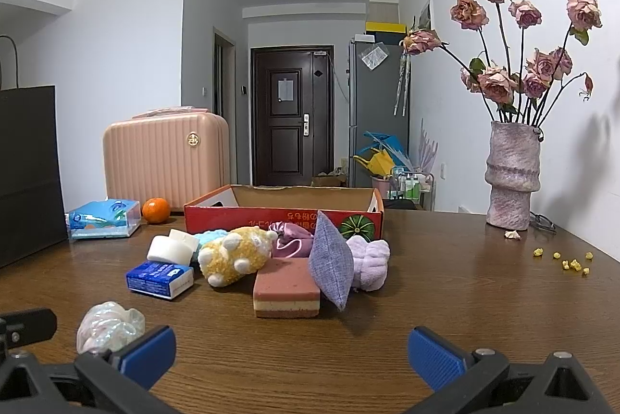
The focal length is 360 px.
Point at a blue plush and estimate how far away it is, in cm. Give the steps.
Location: (330, 261)
Opposite edges: (309, 256), (353, 265)
Apparent size = √((353 - 309)² + (265 - 256)²) = 45 px
Actual size ≈ 4.6 cm
Depth = focal length × actual size / apparent size = 360 × 4.6 / 45 = 36.8 cm
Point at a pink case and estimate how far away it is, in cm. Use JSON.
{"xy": [173, 156], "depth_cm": 77.7}
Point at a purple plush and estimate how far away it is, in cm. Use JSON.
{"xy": [293, 243], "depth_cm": 47.6}
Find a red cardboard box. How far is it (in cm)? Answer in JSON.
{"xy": [205, 217], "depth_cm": 58.5}
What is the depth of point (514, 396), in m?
0.075
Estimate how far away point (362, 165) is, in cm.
305.3
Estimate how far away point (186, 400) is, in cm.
25.5
